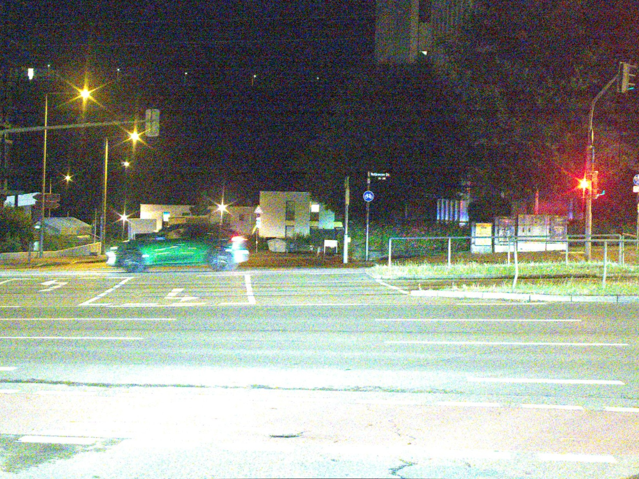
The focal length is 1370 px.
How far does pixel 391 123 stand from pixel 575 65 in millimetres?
8713

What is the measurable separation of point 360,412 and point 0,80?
66.4 metres

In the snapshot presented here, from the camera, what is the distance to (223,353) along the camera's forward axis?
15.7 meters

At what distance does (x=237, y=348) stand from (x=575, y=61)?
38.5m

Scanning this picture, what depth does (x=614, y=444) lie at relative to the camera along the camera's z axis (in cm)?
990

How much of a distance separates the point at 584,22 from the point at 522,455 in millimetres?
44973

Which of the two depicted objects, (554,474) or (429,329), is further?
(429,329)

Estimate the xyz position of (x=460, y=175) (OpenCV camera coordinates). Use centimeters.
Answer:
(604, -273, 5857)

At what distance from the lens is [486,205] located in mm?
61827

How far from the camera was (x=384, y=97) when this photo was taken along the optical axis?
58.8m

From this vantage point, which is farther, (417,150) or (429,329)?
(417,150)

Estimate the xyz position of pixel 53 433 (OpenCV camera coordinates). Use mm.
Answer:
(-1904, 1379, 9800)

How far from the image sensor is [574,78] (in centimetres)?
5319

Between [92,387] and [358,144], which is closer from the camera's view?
[92,387]

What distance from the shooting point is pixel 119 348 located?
632 inches

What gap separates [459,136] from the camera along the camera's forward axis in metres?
58.5

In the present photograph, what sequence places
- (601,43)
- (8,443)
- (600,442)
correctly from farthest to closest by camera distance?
(601,43) → (600,442) → (8,443)

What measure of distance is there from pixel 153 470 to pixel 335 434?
6.31 feet

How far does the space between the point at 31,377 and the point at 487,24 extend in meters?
43.4

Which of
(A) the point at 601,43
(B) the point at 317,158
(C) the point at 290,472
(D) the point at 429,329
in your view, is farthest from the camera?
(B) the point at 317,158

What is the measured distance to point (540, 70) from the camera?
2089 inches

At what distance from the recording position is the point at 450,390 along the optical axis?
12.9 m

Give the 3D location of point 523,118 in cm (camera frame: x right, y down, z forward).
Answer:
(757, -446, 5079)
